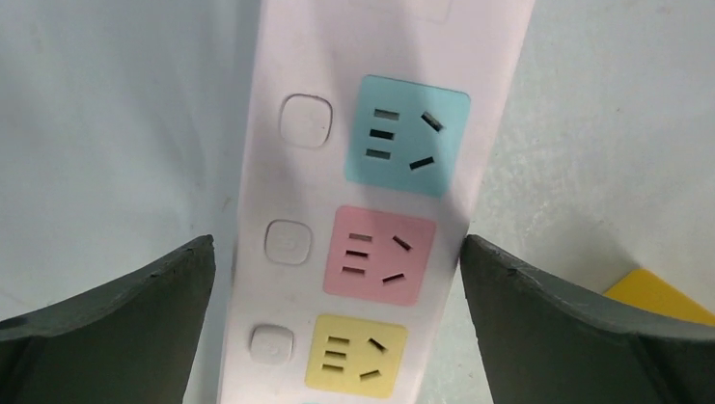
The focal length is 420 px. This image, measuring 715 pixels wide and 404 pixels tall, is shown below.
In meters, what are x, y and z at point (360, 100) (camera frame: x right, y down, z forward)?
(0.001, -0.031, 0.128)

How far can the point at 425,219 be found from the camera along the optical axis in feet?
0.46

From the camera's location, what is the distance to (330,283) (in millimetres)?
147

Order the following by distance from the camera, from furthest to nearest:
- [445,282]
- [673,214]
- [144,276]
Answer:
[673,214], [445,282], [144,276]

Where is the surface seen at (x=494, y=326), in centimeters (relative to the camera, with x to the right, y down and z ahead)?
(3.8, 3.5, 11.8)

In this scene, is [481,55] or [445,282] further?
[445,282]

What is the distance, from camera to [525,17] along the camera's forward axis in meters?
0.12

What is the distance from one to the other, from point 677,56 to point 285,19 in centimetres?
14.4

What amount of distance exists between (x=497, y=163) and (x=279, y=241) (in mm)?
90

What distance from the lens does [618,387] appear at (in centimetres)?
6.6

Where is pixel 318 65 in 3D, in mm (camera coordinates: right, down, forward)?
(-12, -41, 124)

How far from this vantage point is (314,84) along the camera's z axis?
0.13m

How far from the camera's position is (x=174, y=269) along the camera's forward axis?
0.11 m

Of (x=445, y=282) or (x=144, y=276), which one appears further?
(x=445, y=282)

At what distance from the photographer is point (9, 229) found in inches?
6.56

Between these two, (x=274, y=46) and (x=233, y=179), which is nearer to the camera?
(x=274, y=46)

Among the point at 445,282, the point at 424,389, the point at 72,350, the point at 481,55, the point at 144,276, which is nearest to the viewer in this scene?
the point at 72,350

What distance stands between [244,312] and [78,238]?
8.2cm

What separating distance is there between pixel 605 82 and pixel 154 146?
0.570 feet

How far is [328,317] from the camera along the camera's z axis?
0.15 m

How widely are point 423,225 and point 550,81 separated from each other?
0.244 ft

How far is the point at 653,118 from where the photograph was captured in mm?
163

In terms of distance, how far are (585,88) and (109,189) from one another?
19.0cm
